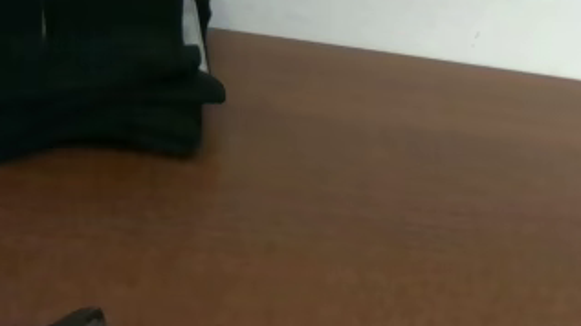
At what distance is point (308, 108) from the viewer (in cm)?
51.1

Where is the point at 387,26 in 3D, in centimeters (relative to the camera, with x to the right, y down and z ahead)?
(10.1, -14.3, 61.1)

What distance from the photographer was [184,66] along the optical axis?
465mm

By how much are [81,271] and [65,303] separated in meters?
0.022

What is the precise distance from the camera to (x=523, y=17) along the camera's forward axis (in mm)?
583

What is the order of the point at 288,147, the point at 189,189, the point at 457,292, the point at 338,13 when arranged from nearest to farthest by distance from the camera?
1. the point at 457,292
2. the point at 189,189
3. the point at 288,147
4. the point at 338,13

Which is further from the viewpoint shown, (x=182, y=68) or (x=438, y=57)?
(x=438, y=57)

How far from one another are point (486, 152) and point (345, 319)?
0.218 m

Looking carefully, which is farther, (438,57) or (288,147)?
(438,57)

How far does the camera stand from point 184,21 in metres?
0.497

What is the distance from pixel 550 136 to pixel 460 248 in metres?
0.195

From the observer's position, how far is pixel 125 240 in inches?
14.55

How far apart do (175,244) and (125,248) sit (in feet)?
0.087

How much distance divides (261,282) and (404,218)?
0.110 m

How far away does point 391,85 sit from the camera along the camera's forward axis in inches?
22.17

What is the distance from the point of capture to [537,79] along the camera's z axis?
1.971ft

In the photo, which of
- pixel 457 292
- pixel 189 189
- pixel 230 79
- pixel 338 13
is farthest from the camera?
pixel 338 13

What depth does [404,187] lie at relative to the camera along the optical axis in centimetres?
42.6

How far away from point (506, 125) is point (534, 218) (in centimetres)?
13.4

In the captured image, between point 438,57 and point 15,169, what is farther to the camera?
point 438,57

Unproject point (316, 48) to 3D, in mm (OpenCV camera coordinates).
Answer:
(28, -119, 617)

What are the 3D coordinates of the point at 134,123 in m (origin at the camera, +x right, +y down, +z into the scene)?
(-0.106, -0.028, 0.443)

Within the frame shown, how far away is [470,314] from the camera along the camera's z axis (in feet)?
1.087
